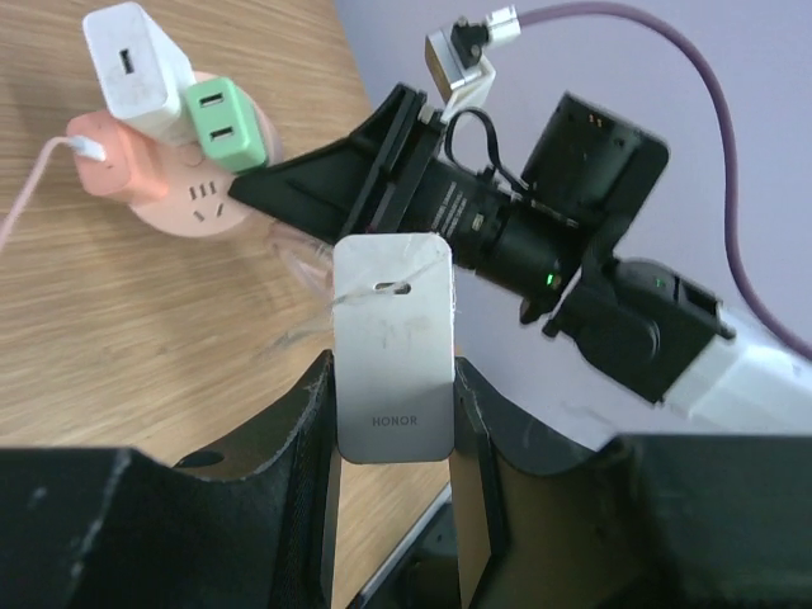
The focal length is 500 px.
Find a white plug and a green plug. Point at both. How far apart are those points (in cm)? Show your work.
White plug: pixel (145, 75), depth ≈ 24.0 cm
Green plug: pixel (223, 117), depth ≈ 25.5 cm
Gap across the image ≈ 3.6 cm
Depth gap = 25.5 - 24.0 = 1.5 cm
Straight-line distance = √(gap across the image² + depth gap²) = √(3.6² + 1.5²) = 3.9 cm
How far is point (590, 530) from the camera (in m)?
0.05
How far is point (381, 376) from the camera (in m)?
0.12
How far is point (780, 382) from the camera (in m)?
0.25
